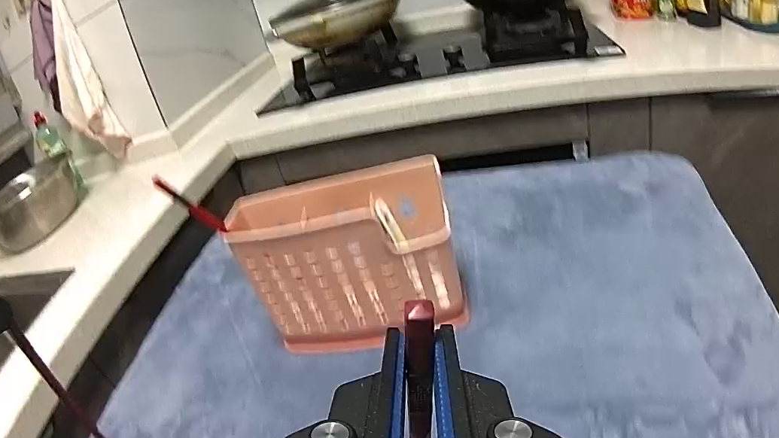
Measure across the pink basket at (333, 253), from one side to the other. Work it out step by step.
Physical size ≈ 16.3 cm
Opposite edges: (326, 178), (364, 346)
Size in pixels = sqrt((364 - 326)^2 + (346 - 178)^2) = 172 px
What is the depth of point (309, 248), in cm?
37.0
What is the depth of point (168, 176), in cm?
79.0
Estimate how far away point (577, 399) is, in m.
0.34
